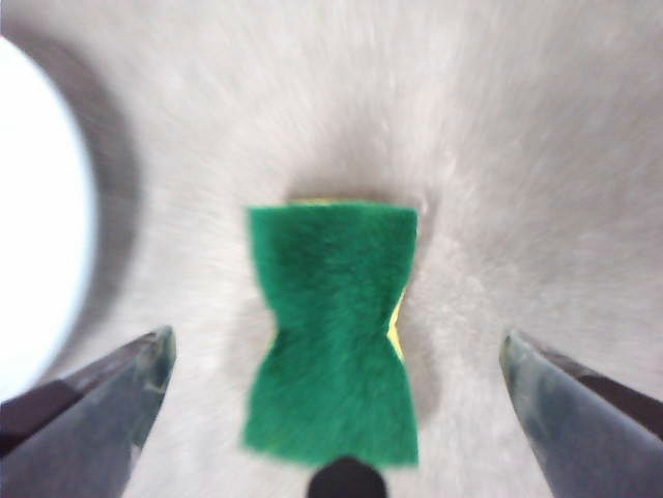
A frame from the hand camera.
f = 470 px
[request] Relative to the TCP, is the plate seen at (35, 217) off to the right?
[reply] No
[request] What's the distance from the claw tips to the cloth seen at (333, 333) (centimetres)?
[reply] Around 4.0 cm
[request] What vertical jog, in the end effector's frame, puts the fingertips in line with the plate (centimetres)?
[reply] 0.6 cm up
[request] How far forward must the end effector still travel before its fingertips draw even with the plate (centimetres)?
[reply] Around 9.5 cm
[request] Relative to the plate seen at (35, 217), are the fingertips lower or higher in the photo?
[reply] Lower
